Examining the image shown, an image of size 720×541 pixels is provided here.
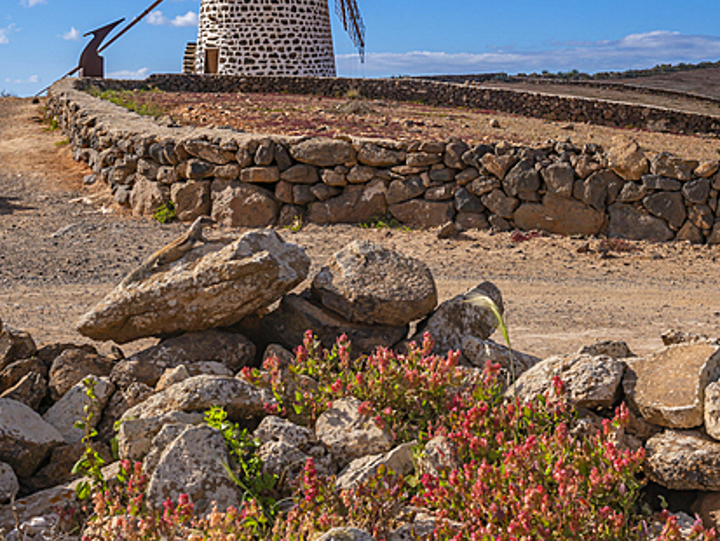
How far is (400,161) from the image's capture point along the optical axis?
1260 cm

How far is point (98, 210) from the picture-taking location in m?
14.7

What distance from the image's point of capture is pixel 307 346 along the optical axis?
554 centimetres

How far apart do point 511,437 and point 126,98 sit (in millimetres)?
23075

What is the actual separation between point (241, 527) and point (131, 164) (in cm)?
1168

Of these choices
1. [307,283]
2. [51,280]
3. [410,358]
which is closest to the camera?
[410,358]

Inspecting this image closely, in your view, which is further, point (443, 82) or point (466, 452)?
point (443, 82)

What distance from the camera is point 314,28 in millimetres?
37988

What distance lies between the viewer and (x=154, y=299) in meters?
5.77

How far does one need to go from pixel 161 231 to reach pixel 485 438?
8.88m

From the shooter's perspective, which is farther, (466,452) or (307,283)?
(307,283)

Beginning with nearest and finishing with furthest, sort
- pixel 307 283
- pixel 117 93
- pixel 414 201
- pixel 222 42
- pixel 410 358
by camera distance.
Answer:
pixel 410 358 < pixel 307 283 < pixel 414 201 < pixel 117 93 < pixel 222 42

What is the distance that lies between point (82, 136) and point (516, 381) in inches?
608

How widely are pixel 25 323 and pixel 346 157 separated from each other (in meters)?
5.39

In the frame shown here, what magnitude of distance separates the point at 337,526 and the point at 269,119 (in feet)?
53.4

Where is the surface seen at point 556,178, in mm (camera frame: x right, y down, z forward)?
(2658, -1232, 12052)

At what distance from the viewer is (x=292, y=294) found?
21.2 ft

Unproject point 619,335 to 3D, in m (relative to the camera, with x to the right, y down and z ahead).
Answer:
(2.22, 0.55, 7.70)

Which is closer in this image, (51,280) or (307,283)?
(307,283)

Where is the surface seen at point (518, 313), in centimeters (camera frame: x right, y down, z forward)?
(149, 39, 853)

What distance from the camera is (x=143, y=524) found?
378 centimetres

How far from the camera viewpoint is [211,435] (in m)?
4.40

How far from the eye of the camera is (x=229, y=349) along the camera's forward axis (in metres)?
5.88
